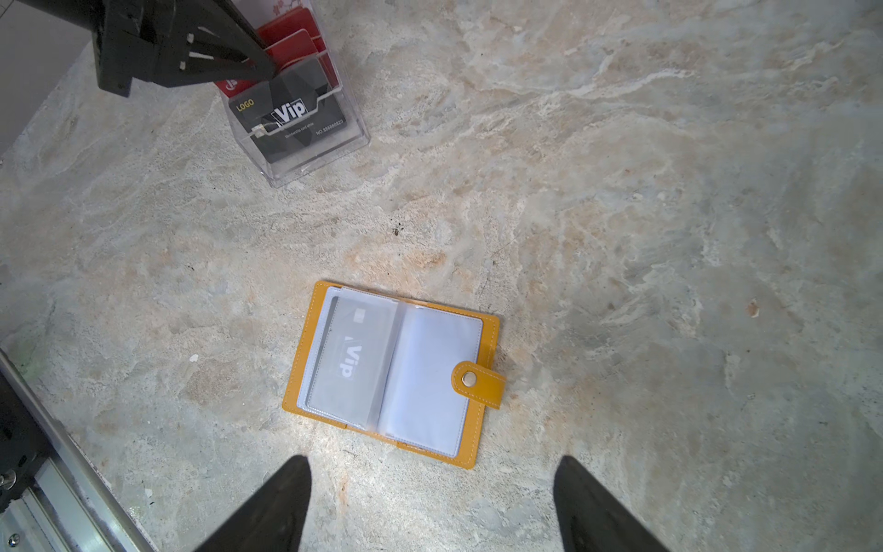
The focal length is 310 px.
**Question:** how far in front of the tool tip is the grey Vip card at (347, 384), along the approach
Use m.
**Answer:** 0.128

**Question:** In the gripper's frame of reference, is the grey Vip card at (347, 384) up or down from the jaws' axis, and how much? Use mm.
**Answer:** down 79

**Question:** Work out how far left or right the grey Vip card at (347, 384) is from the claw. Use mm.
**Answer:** left 59

